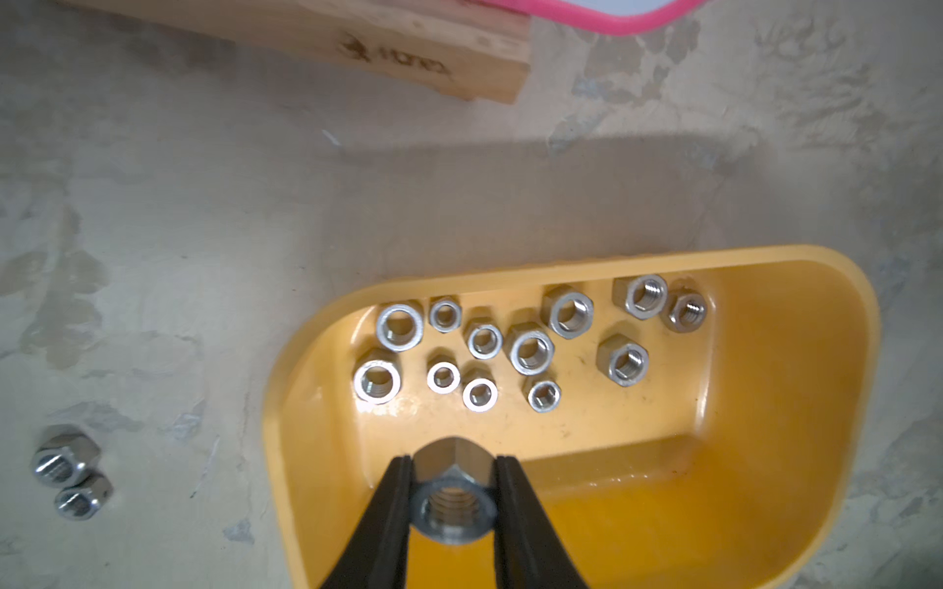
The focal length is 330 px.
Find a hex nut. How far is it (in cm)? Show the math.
Pixel: (640, 295)
Opposite edges: (613, 301), (667, 294)
Span in pixels = sqrt((667 - 613)**2 + (301 - 294)**2) = 54 px
Real span ~ 2.8 cm
Distance = focal length * real span / span in pixels = 330 * 2.8 / 54 = 17.1 cm
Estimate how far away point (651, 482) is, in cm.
21.1
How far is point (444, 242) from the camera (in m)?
0.168
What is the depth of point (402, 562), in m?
0.063
